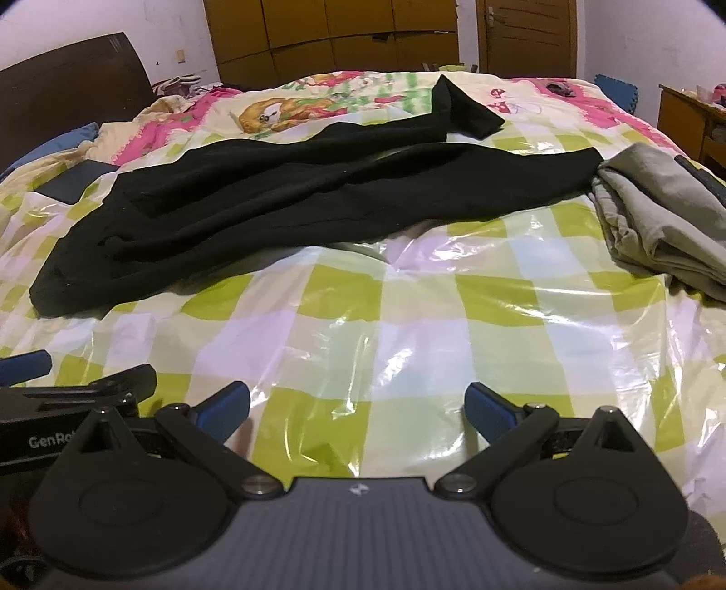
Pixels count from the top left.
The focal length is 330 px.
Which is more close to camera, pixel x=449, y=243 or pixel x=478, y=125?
pixel x=449, y=243
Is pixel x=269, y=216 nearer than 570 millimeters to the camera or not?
yes
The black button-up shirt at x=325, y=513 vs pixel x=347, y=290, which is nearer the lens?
can't see any black button-up shirt
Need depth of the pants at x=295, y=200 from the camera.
approx. 354 millimeters
